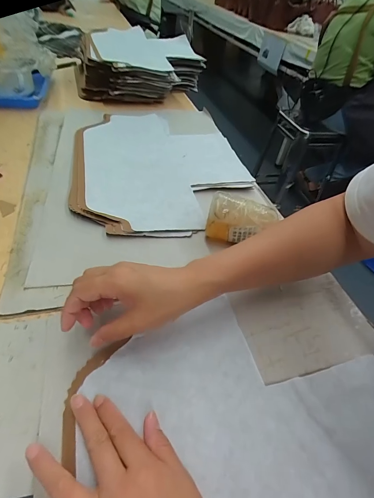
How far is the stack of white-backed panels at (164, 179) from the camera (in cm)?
56.1
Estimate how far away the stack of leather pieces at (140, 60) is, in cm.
86.4
